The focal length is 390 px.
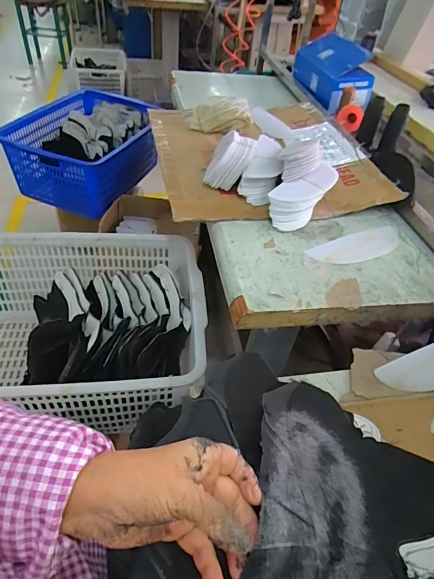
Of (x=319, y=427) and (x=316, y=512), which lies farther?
(x=319, y=427)

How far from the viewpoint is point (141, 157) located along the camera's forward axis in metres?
1.514

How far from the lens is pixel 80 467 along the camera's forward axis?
0.827 ft

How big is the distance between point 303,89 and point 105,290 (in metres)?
1.016

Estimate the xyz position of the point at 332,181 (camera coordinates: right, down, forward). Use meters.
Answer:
(0.235, -0.221, 0.789)

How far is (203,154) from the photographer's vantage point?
3.044 ft

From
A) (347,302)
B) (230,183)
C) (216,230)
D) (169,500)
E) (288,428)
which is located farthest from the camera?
(230,183)

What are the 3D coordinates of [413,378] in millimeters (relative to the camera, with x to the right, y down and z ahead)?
(278, 125, 548)

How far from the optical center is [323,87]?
1.232m

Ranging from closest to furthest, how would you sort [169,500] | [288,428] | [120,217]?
[169,500], [288,428], [120,217]

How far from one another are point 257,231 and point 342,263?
0.164 meters

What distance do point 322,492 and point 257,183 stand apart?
596mm

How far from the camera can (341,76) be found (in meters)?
1.174

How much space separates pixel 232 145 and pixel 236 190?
10.7 centimetres

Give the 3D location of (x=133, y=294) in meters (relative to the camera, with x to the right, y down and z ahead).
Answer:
(-0.185, 0.010, 0.853)

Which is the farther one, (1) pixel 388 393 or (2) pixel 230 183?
(2) pixel 230 183

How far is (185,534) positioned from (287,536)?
0.075 m

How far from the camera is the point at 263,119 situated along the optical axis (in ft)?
3.632

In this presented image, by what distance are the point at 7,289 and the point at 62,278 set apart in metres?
0.211

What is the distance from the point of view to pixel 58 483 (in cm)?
24.4

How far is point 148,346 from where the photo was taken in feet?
2.389

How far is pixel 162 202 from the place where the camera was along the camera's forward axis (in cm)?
149.5

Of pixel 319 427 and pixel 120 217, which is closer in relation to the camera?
pixel 319 427
